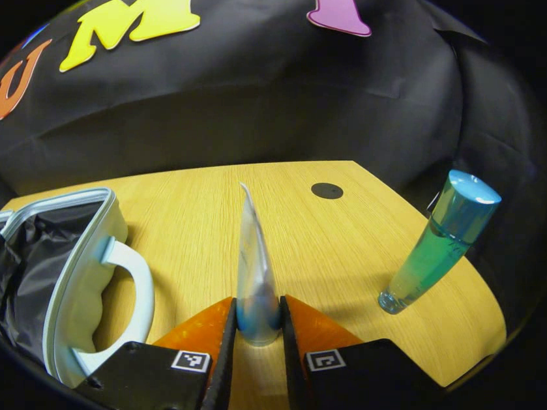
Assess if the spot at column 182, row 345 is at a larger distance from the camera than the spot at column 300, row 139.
nope

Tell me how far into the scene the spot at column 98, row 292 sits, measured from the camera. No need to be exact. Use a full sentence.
In this image, the depth of the spot at column 98, row 292 is roughly 0.12 m.

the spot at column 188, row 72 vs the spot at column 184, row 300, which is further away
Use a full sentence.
Comparing the spot at column 188, row 72 with the spot at column 184, row 300, the object at greater depth is the spot at column 188, row 72.

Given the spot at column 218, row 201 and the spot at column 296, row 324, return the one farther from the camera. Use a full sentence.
Between the spot at column 218, row 201 and the spot at column 296, row 324, the one lying at greater depth is the spot at column 218, row 201.

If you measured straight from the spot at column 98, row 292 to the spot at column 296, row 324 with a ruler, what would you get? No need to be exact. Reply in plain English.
Straight-line distance, the spot at column 98, row 292 to the spot at column 296, row 324: 0.18 m.

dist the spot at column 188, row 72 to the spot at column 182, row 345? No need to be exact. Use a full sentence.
The direct distance between the spot at column 188, row 72 and the spot at column 182, row 345 works out to 0.42 m.

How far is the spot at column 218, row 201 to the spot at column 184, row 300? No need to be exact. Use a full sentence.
The spot at column 218, row 201 and the spot at column 184, row 300 sit about 0.17 m from each other.

